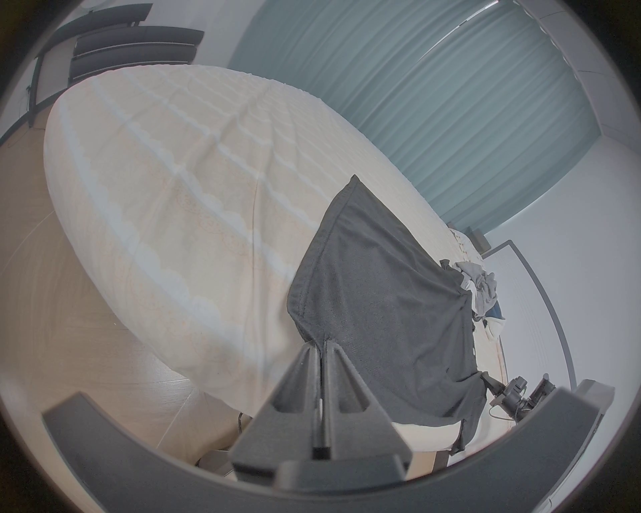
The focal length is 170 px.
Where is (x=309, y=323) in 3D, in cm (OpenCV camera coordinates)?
(-0.7, 5.4, 13.3)

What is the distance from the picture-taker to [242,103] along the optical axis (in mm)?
276

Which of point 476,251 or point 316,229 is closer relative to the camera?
point 316,229

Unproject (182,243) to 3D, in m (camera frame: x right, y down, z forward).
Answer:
(-0.104, -0.010, 0.111)

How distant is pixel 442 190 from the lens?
1370 millimetres

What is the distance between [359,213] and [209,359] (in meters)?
0.271

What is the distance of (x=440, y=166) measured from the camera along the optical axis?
1244 millimetres

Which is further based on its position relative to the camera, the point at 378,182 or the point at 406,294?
the point at 378,182

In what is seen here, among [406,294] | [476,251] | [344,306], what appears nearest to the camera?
[344,306]

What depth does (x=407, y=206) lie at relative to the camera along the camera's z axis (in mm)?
585

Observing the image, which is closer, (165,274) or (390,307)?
(165,274)

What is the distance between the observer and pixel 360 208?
28.3 cm

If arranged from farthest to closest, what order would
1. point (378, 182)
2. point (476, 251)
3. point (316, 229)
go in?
point (476, 251), point (378, 182), point (316, 229)

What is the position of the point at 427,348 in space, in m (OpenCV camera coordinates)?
(0.166, 0.141, 0.219)

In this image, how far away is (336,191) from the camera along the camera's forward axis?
11.56 inches

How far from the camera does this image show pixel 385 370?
0.518ft

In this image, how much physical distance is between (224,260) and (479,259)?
1.523 m

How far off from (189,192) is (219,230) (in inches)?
1.96

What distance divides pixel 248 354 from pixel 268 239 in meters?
0.100

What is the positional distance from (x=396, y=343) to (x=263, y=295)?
0.166 metres

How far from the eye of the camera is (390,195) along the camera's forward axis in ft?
1.675

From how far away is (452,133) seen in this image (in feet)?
3.367

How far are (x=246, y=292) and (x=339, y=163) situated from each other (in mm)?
372
